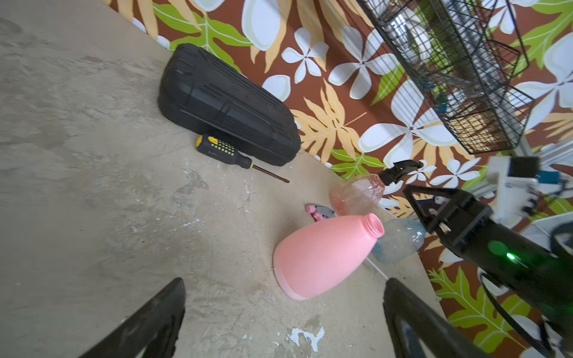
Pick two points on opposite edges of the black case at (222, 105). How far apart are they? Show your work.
Real size: about 23.7 cm
Endpoints: (164, 71), (298, 149)
Apparent size = sqrt((298 - 164)^2 + (149 - 71)^2) = 155 px
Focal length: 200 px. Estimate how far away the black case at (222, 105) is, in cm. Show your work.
Depth = focal length * real size / apparent size = 200 * 23.7 / 155 = 30.6 cm
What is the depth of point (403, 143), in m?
0.582
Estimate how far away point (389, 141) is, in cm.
58.1
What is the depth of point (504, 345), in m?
0.515
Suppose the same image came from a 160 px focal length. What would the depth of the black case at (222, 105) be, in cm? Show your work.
Depth = focal length * real size / apparent size = 160 * 23.7 / 155 = 24.5 cm
